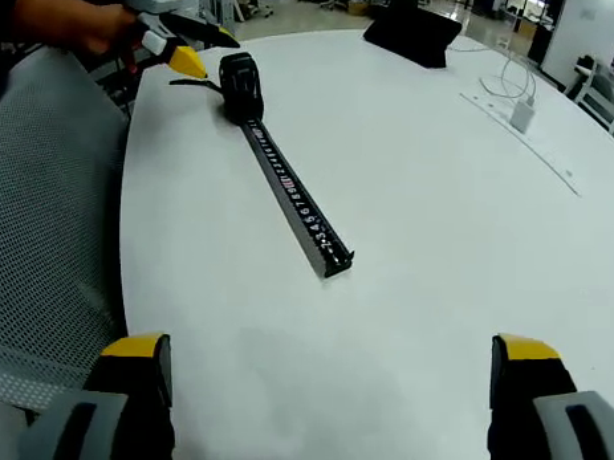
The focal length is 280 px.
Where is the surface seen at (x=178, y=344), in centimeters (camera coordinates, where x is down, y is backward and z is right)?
(8.7, -18.6, -9.7)

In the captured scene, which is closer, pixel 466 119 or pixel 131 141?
pixel 131 141

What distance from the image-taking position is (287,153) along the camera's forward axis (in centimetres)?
31.1

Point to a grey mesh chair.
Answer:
(5, 240)

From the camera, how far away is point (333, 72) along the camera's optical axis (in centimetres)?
45.3

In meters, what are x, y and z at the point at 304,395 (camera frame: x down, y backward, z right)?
(0.113, -0.168, -0.003)

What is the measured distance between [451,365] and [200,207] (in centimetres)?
26.0

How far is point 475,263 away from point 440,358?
9.8 cm

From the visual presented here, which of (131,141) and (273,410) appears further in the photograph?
(131,141)

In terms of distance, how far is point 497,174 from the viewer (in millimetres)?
298

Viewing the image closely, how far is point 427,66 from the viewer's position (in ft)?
1.640

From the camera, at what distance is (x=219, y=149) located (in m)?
0.317

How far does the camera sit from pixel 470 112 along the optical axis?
0.391m

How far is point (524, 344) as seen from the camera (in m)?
0.080

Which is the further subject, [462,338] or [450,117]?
[450,117]

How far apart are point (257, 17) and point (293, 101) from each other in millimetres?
4310

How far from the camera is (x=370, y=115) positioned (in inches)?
14.28

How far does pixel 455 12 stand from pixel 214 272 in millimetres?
6415
